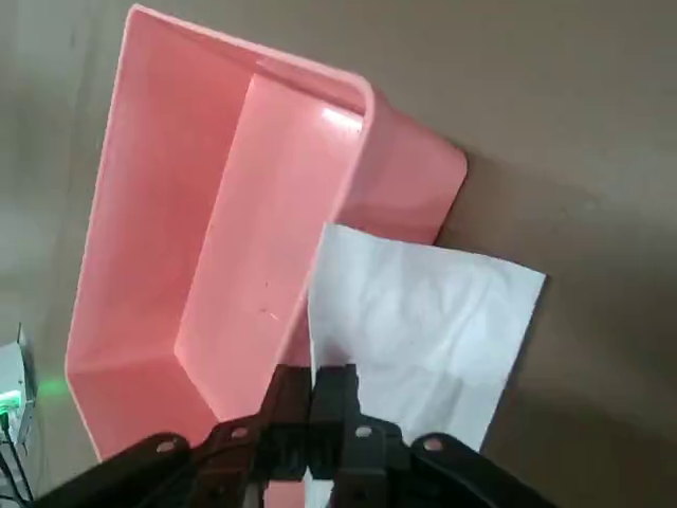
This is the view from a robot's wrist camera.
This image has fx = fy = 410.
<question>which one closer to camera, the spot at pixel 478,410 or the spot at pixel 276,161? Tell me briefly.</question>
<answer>Looks like the spot at pixel 478,410.</answer>
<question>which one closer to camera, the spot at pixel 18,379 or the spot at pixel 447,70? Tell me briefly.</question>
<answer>Looks like the spot at pixel 447,70.</answer>
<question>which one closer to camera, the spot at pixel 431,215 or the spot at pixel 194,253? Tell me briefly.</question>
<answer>Looks like the spot at pixel 431,215.</answer>
